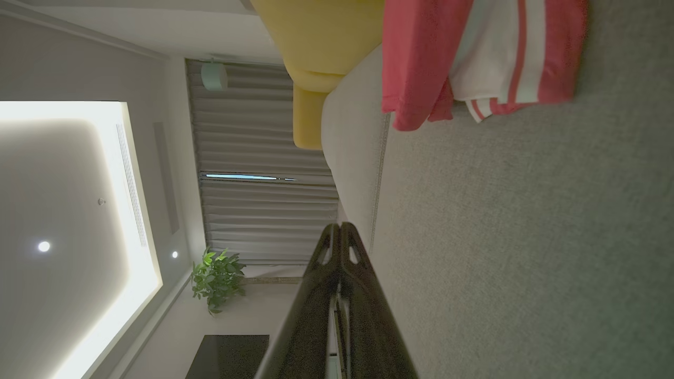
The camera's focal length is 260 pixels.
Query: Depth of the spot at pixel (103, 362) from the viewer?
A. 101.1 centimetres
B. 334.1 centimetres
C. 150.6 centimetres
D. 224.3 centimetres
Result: D
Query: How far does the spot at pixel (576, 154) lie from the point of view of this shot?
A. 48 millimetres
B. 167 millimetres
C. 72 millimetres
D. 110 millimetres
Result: D
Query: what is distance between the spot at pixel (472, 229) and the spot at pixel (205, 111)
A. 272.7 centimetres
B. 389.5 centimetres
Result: B
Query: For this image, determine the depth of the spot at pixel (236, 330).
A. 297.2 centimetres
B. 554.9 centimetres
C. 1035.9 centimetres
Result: A
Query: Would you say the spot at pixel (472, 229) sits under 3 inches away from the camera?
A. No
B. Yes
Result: A
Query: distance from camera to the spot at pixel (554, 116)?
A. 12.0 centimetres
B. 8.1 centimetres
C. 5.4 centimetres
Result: A
